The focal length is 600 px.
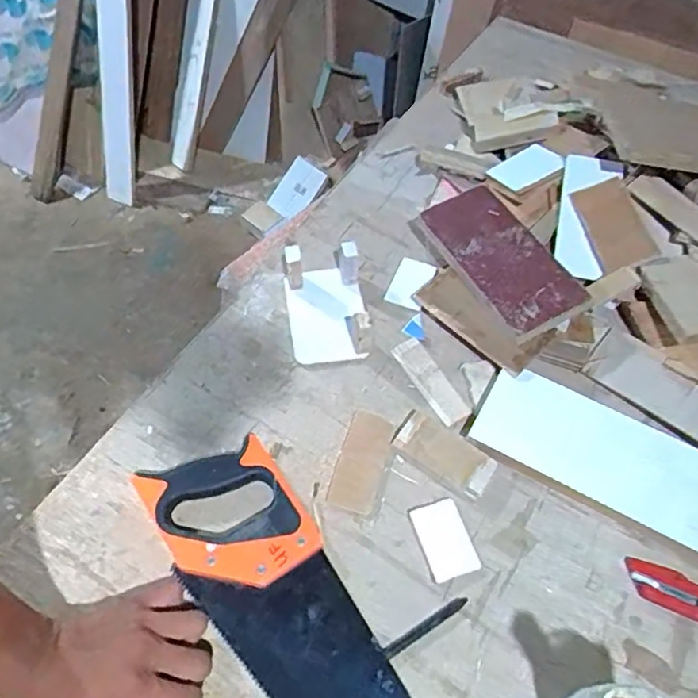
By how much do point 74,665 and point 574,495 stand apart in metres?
0.43

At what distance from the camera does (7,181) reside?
5.723 ft

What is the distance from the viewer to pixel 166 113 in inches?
68.27

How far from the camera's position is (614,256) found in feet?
2.21

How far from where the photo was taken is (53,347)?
4.698 ft

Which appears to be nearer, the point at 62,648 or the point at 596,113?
the point at 62,648

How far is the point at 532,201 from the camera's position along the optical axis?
0.68m

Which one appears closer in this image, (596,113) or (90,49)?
(596,113)

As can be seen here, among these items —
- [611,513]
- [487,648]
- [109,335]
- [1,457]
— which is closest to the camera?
[487,648]

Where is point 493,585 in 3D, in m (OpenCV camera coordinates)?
(0.123, 0.201, 0.510)

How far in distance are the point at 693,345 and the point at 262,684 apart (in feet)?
1.71

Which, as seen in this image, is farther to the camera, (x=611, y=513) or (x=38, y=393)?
(x=38, y=393)

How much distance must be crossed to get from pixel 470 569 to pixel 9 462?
3.701 ft

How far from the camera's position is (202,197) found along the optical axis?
5.752ft

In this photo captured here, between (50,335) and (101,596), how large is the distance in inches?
43.60

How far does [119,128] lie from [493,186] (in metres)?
1.30

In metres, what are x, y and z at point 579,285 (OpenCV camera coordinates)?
(0.239, -0.066, 0.622)

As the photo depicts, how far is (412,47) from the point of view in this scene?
162.2 cm

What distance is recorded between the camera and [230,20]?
5.146ft

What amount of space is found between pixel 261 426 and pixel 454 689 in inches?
11.00

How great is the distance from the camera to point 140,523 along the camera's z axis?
0.53 m

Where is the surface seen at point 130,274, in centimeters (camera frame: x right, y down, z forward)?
(-58.2, -20.0, 159.9)

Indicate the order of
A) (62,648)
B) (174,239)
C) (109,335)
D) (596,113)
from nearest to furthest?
(62,648) < (596,113) < (109,335) < (174,239)
